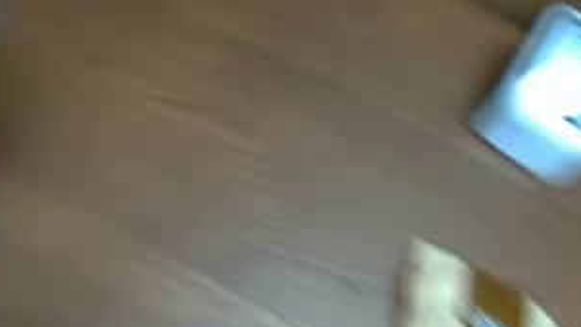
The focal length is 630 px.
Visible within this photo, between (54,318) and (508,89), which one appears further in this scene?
(508,89)

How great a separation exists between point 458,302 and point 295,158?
0.595 ft

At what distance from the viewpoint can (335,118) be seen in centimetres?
56.4

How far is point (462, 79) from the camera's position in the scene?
609 millimetres

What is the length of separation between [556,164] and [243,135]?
28.8 centimetres

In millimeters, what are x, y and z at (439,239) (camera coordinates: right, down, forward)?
(133, 67, 551)

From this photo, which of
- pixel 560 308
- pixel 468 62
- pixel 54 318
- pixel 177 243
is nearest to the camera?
pixel 54 318

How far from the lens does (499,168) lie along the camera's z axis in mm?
588

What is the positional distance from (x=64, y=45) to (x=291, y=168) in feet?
0.71

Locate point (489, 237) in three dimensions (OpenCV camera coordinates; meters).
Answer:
(0.182, 0.068, 0.563)

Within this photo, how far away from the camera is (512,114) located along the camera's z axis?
54.8 cm

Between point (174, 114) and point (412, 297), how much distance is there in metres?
0.25

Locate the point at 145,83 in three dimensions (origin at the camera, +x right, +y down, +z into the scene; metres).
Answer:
(-0.122, -0.067, 0.533)

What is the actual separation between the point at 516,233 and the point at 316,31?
265 mm

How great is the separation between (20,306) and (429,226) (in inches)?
13.23

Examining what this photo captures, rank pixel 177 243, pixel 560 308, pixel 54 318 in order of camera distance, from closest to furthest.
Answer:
pixel 54 318, pixel 177 243, pixel 560 308

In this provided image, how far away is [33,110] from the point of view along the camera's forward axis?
19.85 inches

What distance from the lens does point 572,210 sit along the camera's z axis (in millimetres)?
592

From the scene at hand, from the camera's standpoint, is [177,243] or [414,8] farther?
[414,8]

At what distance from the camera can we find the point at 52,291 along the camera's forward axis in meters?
0.47

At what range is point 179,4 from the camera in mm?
564

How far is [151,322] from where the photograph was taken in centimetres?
47.5

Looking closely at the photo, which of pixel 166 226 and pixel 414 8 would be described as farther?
pixel 414 8
